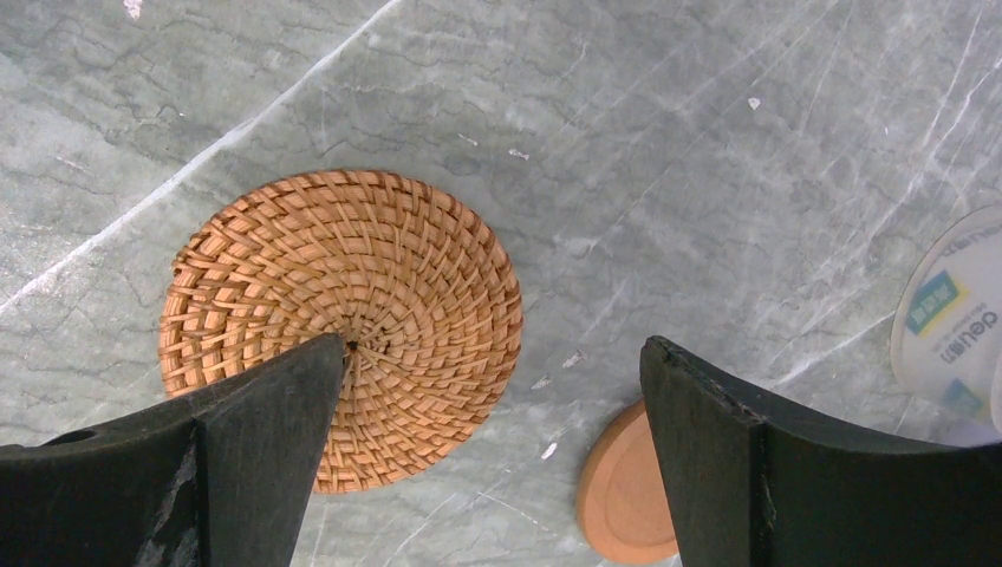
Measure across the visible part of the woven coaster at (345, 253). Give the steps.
Actual span ≈ 10.6 cm
Opposite edges: (205, 226), (488, 412)
Apparent span = √((488 - 205)² + (412 - 226)²) = 339 px
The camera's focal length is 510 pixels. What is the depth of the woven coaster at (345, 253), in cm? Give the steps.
Depth = focal length · actual span / apparent span = 510 · 10.6 / 339 = 15.9 cm
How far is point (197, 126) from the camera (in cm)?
13.0
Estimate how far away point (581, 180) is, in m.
0.173
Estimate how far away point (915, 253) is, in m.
0.249
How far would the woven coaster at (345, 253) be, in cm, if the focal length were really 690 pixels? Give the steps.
Depth = focal length · actual span / apparent span = 690 · 10.6 / 339 = 21.6 cm
